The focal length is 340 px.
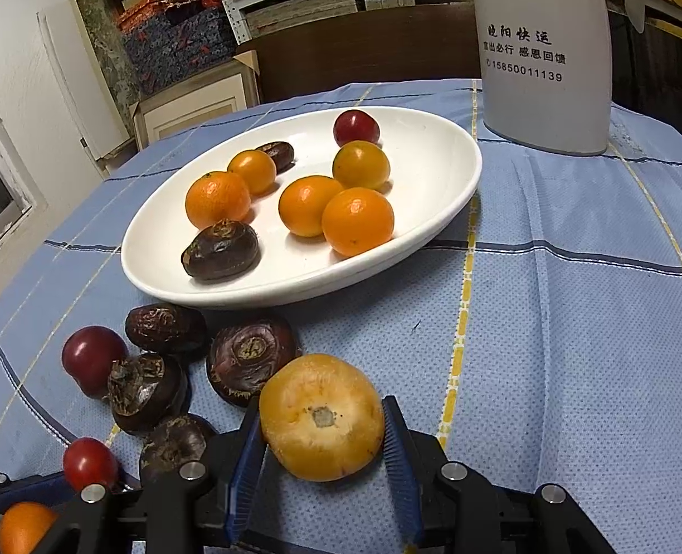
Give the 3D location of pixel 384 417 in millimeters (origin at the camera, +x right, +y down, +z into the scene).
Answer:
(15, 46, 107)

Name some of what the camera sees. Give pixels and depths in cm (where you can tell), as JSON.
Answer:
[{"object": "yellow-orange fruit", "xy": [321, 417], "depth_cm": 9.6}, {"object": "white jug", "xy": [543, 47]}, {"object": "white plate", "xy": [434, 203]}]

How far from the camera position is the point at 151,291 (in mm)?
153

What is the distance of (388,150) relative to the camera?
0.892 feet

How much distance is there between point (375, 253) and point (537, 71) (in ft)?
0.786

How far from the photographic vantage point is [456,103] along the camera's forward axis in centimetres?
36.8

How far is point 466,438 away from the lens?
0.356ft

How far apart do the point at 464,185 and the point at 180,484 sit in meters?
0.175

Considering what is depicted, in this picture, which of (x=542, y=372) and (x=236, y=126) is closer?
(x=542, y=372)

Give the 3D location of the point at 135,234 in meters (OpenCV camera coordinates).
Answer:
(-0.151, -0.035, 0.220)

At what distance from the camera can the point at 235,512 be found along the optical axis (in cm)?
6.1

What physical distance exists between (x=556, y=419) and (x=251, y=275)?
6.60 inches

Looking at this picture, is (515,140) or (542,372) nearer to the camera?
(542,372)

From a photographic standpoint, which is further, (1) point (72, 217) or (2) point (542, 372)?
(1) point (72, 217)

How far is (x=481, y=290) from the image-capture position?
159 mm

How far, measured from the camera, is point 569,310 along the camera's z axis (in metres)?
0.137

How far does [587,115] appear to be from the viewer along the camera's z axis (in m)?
0.219

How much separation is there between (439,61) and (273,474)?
1.101 metres
